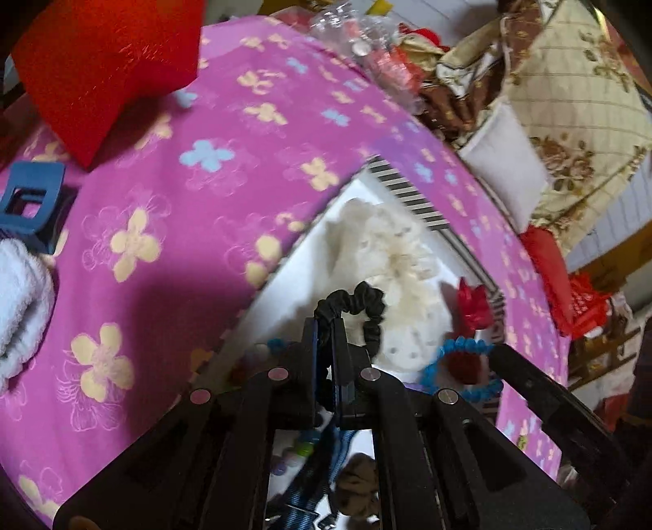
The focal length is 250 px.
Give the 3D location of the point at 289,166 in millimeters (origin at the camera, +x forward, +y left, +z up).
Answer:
(202, 28, 86)

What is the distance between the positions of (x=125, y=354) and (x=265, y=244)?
0.11 m

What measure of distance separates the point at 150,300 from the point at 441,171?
1.508ft

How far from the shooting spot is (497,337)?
0.703 feet

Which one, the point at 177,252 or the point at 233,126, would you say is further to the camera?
the point at 233,126

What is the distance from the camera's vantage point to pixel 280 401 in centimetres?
6.6

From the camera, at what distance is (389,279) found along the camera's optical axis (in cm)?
15.4

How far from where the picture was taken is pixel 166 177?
0.458 ft

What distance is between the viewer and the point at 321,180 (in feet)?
0.70

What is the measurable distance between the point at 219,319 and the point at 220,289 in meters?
0.02

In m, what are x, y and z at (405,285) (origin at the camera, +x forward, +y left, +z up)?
(0.169, -0.058, -0.012)

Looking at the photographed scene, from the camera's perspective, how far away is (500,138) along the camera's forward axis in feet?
2.06

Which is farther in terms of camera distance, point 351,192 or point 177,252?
point 351,192

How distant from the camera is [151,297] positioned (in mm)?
110

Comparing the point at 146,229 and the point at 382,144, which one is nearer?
the point at 146,229

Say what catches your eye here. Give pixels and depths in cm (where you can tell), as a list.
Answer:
- red bag [106, 61]
- black scrunchie [359, 308]: 13.0 cm
- striped-rim white tray [408, 192]: 22.0 cm
- brown scrunchie [359, 485]

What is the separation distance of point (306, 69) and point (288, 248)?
335 mm

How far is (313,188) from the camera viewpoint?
204mm
